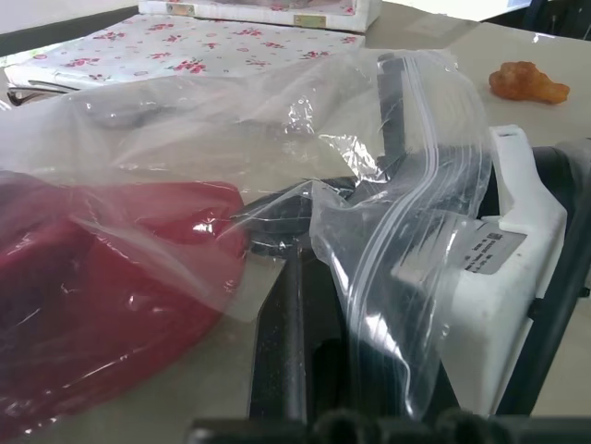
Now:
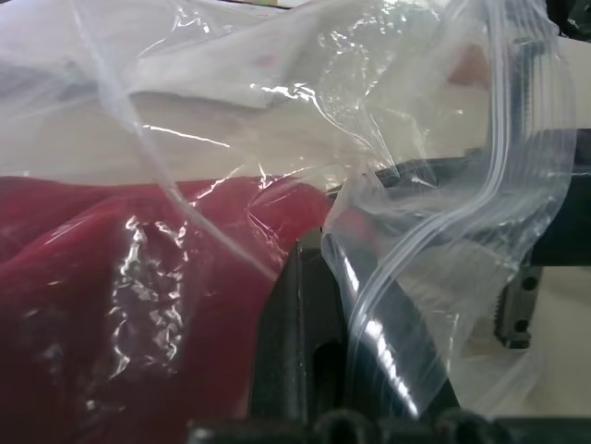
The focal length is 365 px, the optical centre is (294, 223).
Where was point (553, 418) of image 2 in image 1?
on the gripper
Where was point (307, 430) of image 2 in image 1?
on the gripper
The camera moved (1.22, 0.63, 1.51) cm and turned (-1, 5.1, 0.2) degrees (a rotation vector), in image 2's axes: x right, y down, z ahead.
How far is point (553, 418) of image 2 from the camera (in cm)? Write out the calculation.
In image 1: it moves with the camera, so can't triangulate
Estimated depth ~ 4.5 cm
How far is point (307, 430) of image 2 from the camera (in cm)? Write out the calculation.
In image 1: it moves with the camera, so can't triangulate
Estimated depth ~ 4.6 cm
